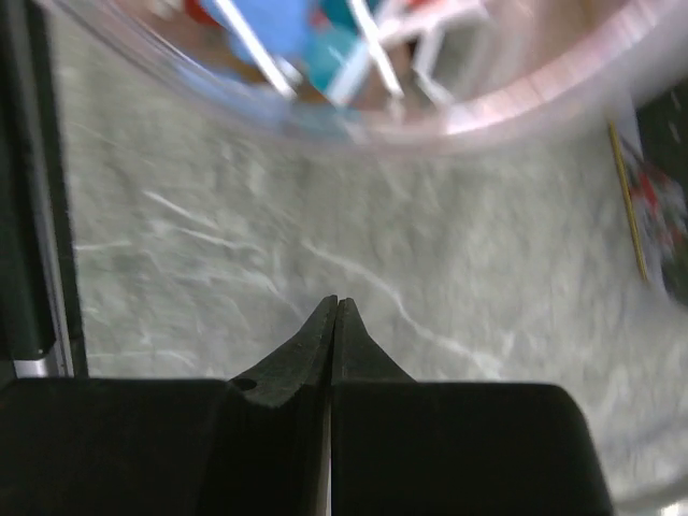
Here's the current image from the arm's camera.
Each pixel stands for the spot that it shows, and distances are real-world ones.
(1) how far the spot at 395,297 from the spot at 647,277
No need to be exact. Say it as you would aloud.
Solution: eleven centimetres
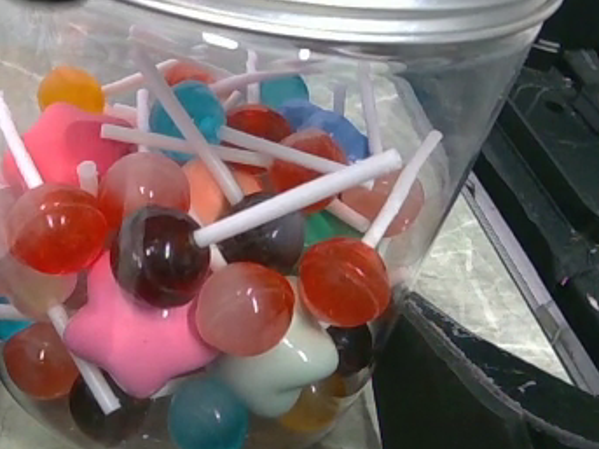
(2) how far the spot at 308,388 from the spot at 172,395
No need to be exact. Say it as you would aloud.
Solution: two centimetres
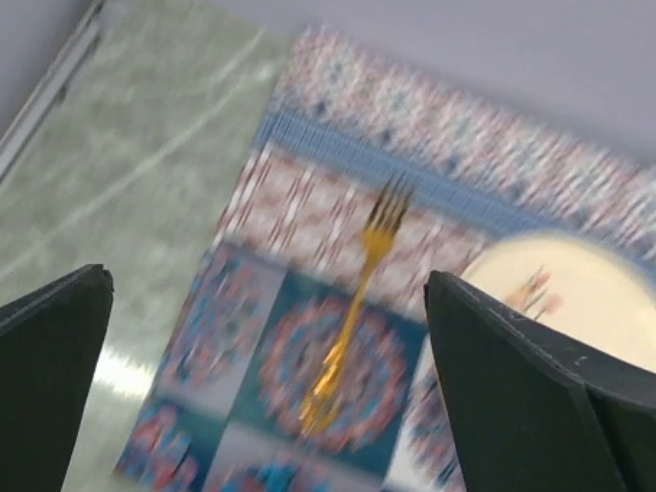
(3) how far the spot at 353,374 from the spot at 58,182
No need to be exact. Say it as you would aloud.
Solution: twenty-seven centimetres
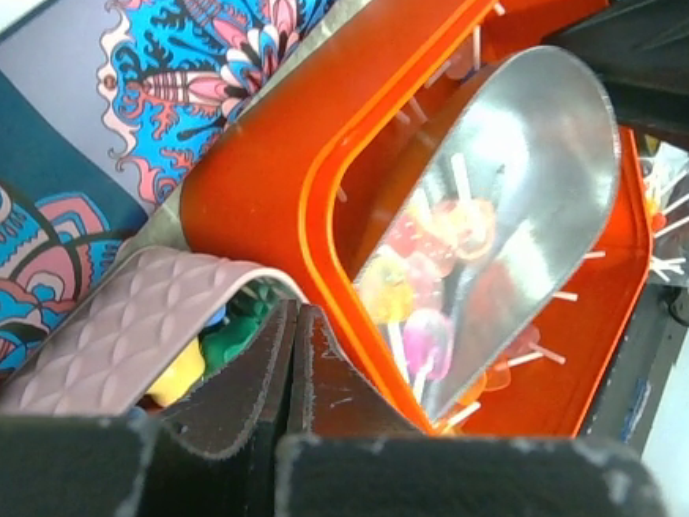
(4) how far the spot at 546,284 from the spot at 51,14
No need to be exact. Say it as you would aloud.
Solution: eighteen centimetres
